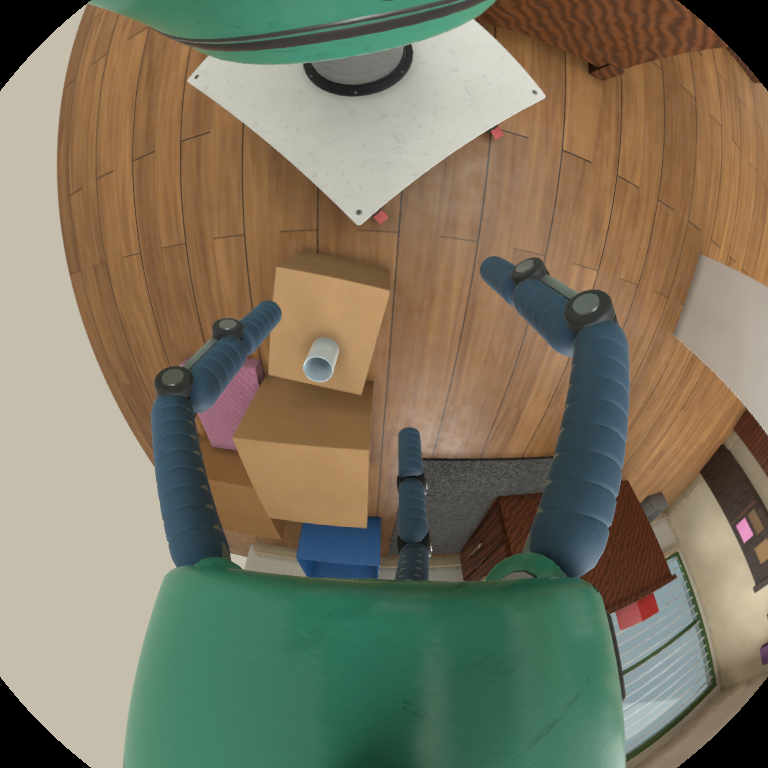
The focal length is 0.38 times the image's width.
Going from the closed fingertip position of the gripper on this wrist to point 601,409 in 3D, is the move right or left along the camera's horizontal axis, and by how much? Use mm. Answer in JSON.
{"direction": "right", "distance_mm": 40}

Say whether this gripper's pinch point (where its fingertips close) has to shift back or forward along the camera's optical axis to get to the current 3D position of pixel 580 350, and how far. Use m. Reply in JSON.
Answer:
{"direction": "back", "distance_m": 0.107}

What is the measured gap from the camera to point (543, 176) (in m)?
0.628

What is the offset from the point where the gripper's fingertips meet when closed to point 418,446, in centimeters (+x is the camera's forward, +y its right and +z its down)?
(2.3, 2.0, 6.3)

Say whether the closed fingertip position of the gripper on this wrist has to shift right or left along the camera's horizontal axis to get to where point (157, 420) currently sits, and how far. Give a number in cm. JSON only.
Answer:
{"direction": "left", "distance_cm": 7.2}

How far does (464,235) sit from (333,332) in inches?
18.99

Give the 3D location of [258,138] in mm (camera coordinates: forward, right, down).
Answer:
(578, -365, -715)

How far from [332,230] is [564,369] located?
1.006 meters

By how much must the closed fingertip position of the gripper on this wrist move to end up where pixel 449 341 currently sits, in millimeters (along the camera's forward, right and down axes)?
(811, 222, -124)

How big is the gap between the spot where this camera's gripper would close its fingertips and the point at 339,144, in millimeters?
467

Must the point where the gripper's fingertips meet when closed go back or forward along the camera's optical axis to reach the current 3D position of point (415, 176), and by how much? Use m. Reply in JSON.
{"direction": "forward", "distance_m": 0.260}

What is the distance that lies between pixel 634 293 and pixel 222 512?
2.177 m

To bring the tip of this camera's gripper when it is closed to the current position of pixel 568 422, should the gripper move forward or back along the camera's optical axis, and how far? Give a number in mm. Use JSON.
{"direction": "back", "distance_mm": 114}

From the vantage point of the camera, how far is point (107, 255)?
0.723 metres

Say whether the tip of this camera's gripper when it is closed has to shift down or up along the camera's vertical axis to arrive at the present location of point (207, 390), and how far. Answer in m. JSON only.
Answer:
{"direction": "down", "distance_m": 0.024}

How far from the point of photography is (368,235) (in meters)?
0.774

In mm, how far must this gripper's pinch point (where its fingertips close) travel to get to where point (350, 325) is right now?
566

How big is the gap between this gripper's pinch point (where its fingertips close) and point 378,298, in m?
0.535

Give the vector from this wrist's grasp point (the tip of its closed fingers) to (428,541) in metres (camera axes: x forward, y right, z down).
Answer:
(-0.028, 0.020, 0.105)

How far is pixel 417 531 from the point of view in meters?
0.139
